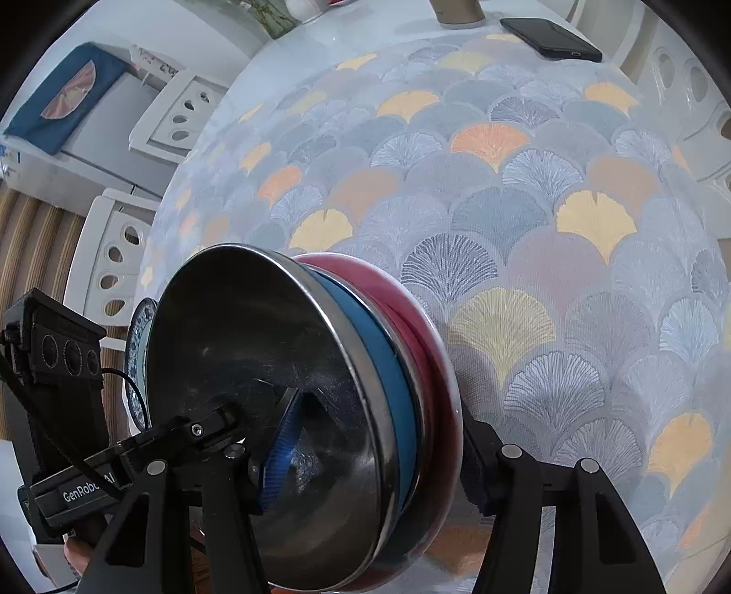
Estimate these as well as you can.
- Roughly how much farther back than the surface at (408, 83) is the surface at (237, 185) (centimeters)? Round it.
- 8 cm.
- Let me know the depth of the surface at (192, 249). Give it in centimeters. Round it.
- 30 cm.
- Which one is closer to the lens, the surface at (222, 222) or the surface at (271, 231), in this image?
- The surface at (271, 231).
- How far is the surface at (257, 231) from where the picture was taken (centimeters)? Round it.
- 24 cm.
